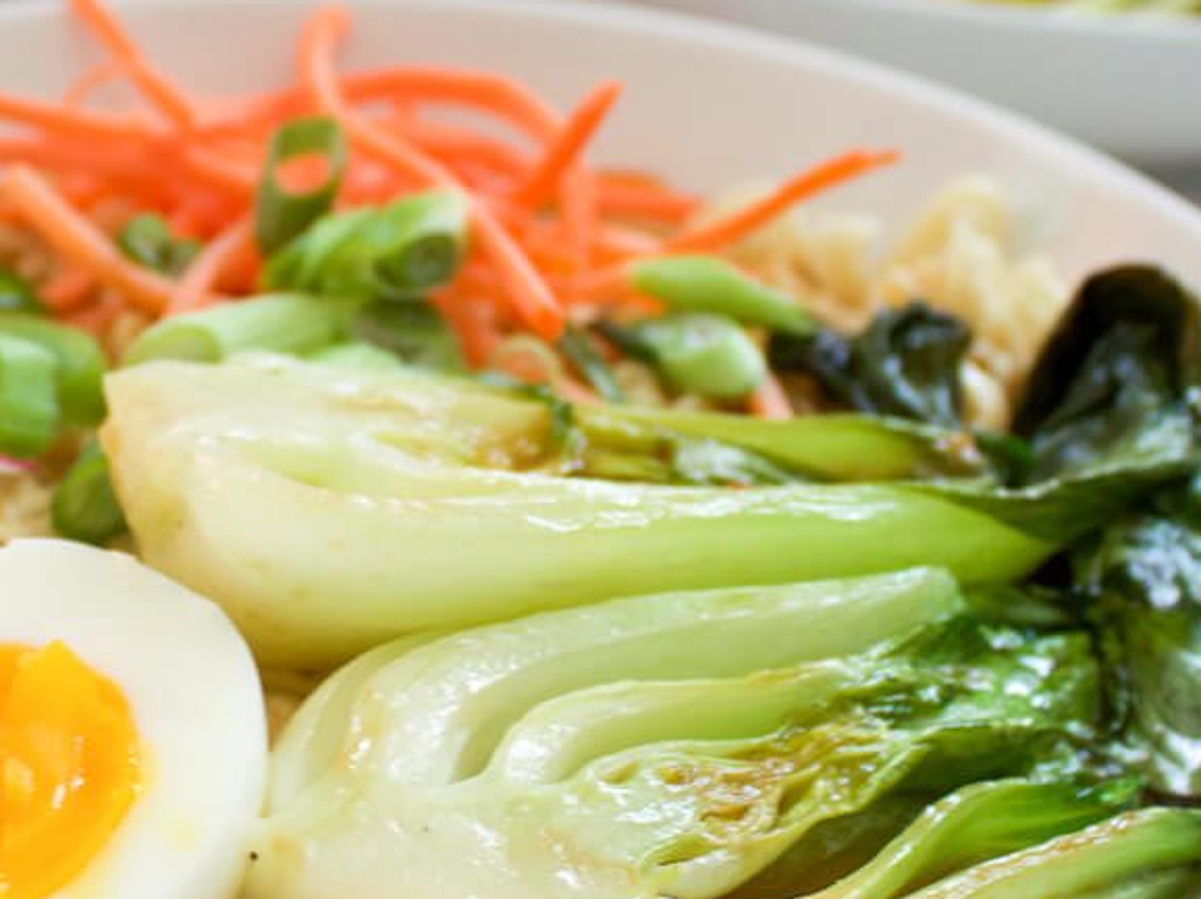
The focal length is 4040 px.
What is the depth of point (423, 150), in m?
0.54
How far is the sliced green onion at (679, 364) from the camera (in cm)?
51.4
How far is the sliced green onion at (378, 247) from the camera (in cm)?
51.9
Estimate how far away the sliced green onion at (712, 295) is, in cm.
52.5
